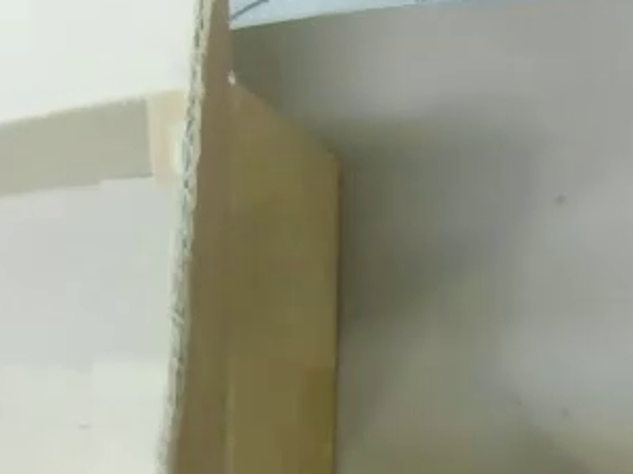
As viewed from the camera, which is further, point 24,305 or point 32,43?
point 24,305

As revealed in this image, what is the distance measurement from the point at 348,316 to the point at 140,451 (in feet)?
0.394

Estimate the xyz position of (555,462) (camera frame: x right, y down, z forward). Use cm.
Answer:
(9.5, 8.9, 28.5)

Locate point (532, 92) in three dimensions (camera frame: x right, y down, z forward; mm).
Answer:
(91, -62, 313)

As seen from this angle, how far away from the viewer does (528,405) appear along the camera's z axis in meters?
0.293

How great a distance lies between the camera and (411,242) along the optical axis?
32.1cm

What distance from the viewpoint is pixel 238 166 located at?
0.256 metres

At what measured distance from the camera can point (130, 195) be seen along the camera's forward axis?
371mm

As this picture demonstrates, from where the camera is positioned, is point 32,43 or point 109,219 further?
point 109,219

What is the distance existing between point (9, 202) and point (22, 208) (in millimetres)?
11

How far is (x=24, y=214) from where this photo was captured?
0.395 meters

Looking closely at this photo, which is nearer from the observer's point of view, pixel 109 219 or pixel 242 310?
pixel 242 310

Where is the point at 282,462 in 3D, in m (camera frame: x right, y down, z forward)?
(-0.013, 0.083, 0.274)

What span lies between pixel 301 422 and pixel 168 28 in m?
0.154

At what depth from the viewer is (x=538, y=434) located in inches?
11.40

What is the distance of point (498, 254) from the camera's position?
308 mm

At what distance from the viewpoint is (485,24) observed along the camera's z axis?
1.068 ft

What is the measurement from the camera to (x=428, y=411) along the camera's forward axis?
12.09 inches

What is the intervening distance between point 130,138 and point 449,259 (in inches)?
5.51

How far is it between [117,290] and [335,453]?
0.133 m

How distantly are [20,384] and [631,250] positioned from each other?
0.305 m
